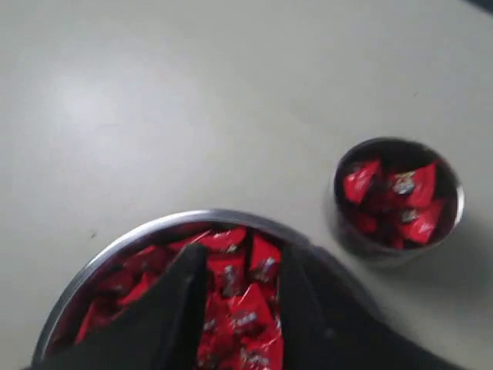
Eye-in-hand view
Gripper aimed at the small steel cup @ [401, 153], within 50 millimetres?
no
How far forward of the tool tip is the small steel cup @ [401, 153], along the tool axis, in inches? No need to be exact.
4
